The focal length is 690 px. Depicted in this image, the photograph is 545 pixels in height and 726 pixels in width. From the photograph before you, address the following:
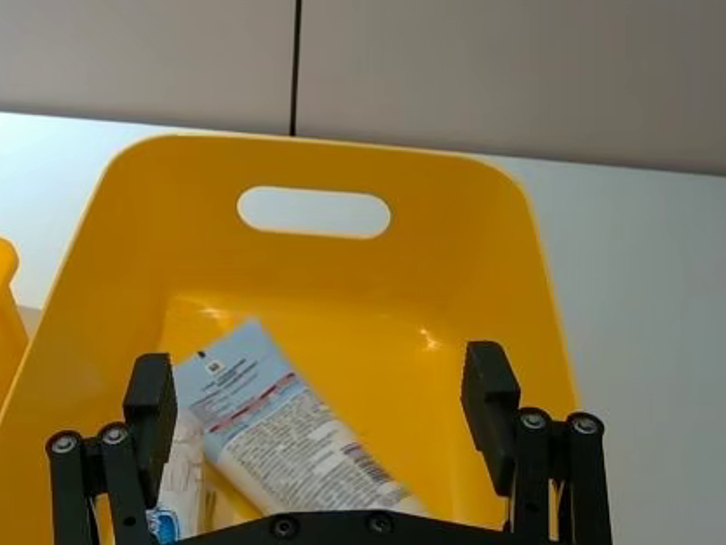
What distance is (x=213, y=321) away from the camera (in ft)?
1.31

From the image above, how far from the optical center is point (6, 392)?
0.34 meters

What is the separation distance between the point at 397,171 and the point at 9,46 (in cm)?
32.7

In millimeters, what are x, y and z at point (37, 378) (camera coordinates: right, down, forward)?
(-118, 39, 237)

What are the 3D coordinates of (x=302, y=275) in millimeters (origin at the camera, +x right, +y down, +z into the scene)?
(-36, 2, 402)

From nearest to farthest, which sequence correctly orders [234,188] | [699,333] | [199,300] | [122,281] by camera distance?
1. [122,281]
2. [234,188]
3. [199,300]
4. [699,333]

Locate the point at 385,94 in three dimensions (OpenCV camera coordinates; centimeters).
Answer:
(1.6, -13.1, 50.9)

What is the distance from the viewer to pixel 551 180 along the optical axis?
1.748ft

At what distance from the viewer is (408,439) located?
371mm

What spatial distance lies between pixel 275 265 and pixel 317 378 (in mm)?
69

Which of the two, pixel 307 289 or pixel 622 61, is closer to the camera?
pixel 307 289

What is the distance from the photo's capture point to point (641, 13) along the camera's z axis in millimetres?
451

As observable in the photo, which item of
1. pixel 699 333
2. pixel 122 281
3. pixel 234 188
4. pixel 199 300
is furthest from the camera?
pixel 699 333

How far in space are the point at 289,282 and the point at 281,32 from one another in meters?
0.18

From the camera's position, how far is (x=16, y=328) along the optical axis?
0.34 meters

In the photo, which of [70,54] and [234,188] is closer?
[234,188]

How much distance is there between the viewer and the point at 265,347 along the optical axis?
1.203 ft

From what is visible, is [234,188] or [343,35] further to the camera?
[343,35]

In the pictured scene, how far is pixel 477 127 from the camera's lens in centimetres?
53.2

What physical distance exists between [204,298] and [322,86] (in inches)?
7.63

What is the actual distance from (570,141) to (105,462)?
47.1cm

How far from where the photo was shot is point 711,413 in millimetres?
422

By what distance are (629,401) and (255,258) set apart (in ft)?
0.77
